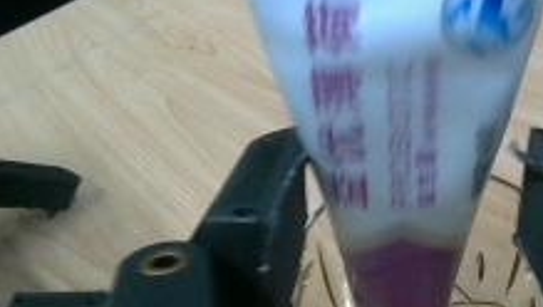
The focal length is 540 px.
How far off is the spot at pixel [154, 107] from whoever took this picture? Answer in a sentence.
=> The distance between the lens and the spot at pixel [154, 107] is 36.4 cm.
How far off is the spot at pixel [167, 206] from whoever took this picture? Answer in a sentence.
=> The distance between the lens and the spot at pixel [167, 206] is 30.4 cm.
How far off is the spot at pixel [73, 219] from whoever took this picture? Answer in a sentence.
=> The distance between the lens and the spot at pixel [73, 219] is 31.1 cm.
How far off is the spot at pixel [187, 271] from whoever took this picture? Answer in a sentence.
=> The distance between the lens and the spot at pixel [187, 271] is 7.0 cm.
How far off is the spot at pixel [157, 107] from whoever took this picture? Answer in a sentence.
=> The distance between the lens and the spot at pixel [157, 107] is 36.4 cm.
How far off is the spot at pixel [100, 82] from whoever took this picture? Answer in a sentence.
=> The distance between the lens and the spot at pixel [100, 82] is 39.3 cm.
